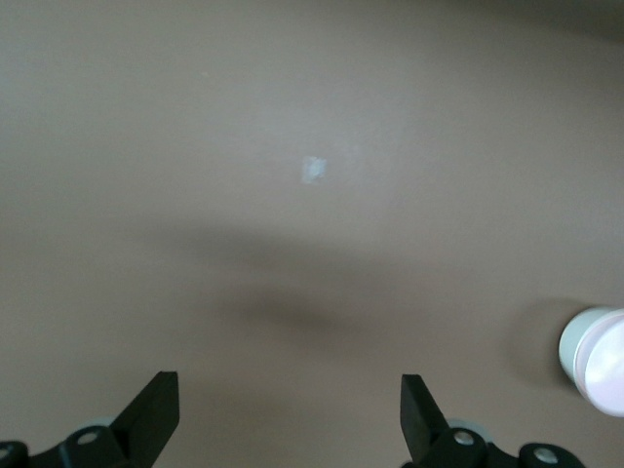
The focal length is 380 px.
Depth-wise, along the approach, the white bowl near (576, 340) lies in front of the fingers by 0.269 metres.
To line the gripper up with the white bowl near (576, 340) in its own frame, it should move 0.317 metres to the right and 0.082 metres down.
